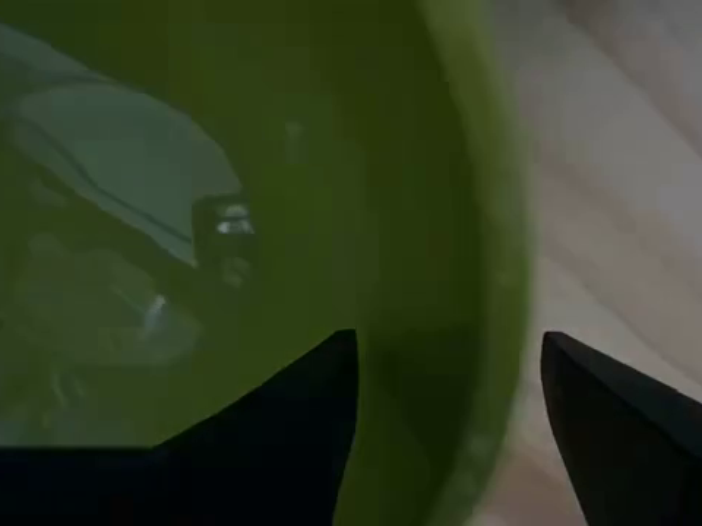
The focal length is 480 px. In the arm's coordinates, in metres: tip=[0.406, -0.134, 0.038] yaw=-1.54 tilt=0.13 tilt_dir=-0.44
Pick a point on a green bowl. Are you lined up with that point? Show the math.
Green bowl: at (309, 107)
Where the gripper would land: (431, 291)
Gap right in the picture ~ -0.035 m
Gap up in the picture ~ 0.054 m
Picture right, in the arm's axes = (cos(yaw), sin(yaw)) = (cos(-1.54), sin(-1.54)) = (0.031, -1.000)
Picture up, in the arm's axes = (-sin(yaw), cos(yaw)) = (1.000, 0.031)
Move = gap right * picture right + gap up * picture up = -0.035 * (0.031, -1.000) + 0.054 * (1.000, 0.031) = (0.053, 0.037) m
Target = tip + move = (0.406, -0.134) + (0.053, 0.037) = (0.459, -0.097) m
Distance to move = sqrt(0.053**2 + 0.037**2) = 0.065 m
Lined up (within 0.02 m)? 0.065 >= 0.02, so no
